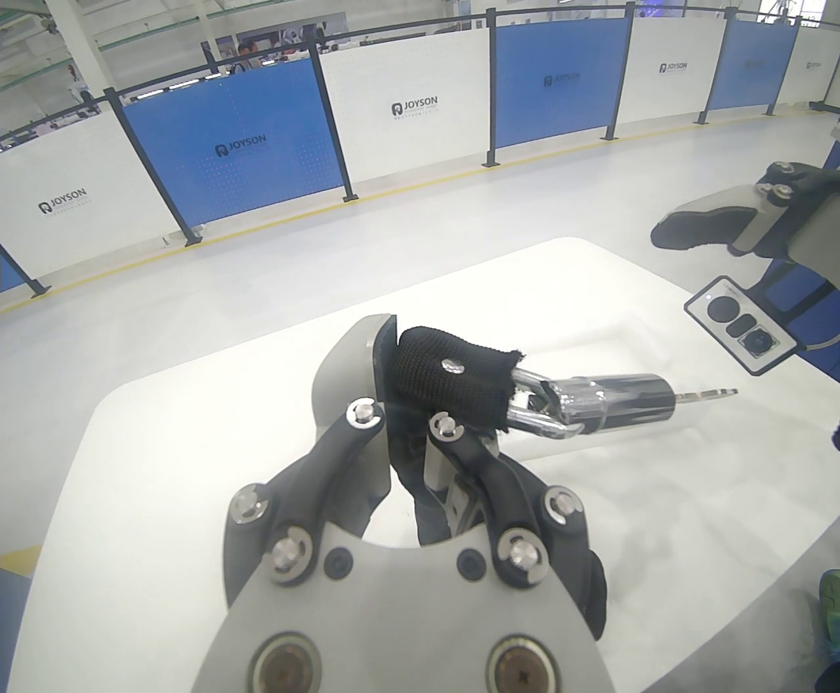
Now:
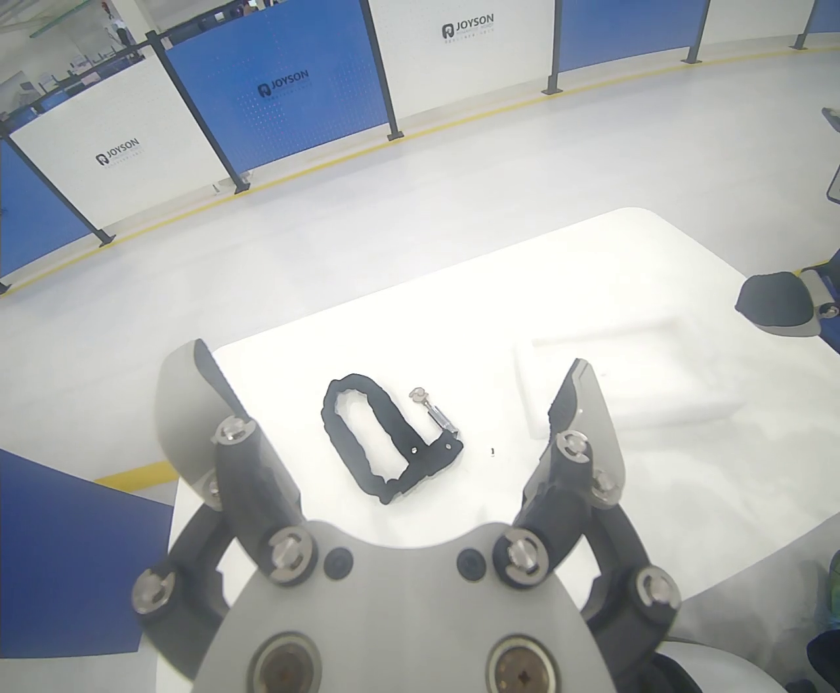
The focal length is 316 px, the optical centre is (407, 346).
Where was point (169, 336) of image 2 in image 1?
[92, 391]
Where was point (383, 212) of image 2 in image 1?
[337, 264]
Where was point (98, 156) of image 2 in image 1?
[41, 204]
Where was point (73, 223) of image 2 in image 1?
[6, 273]
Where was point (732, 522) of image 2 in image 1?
[729, 540]
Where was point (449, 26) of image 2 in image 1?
[398, 105]
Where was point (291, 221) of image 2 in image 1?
[242, 272]
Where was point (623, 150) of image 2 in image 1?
[556, 210]
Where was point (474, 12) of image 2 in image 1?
[419, 94]
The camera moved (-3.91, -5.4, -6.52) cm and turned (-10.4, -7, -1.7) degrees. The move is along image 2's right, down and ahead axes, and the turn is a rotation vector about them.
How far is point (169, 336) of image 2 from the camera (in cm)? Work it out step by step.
Match in image 1: (92, 391)
Lens distortion: too large to triangulate
Estimated depth ≈ 177.0 cm
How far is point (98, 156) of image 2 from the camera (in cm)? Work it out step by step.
Match in image 1: (41, 204)
Lens distortion: too large to triangulate
Estimated depth ≈ 242.2 cm
